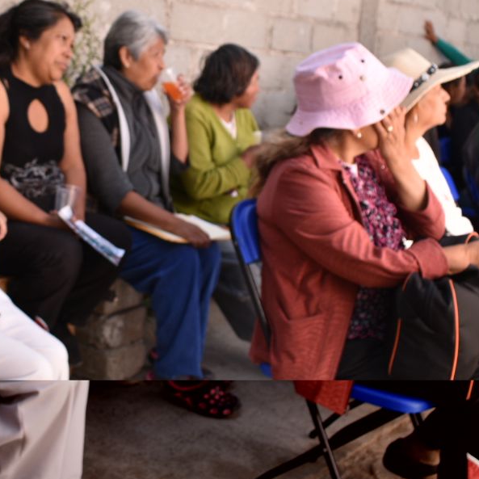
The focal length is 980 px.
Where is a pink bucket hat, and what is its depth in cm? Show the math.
Pixel: (344, 89)
Opposite edges: (296, 101), (406, 76)
Size in pixels = sqrt((406 - 296)^2 + (101 - 76)^2) = 113 px
Physical size: about 30.1 cm
Distance = focal length * physical size / size in pixels = 980 * 30.1 / 113 = 261.0 cm
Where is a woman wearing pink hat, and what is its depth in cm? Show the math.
Pixel: (347, 220)
Opposite edges: (338, 376), (359, 47)
Size in pixels = sqrt((359 - 338)^2 + (376 - 47)^2) = 330 px
Physical size: about 88.8 cm
Distance = focal length * physical size / size in pixels = 980 * 88.8 / 330 = 263.7 cm
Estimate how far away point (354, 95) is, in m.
2.610
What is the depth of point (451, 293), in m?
2.279
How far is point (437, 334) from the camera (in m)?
2.299
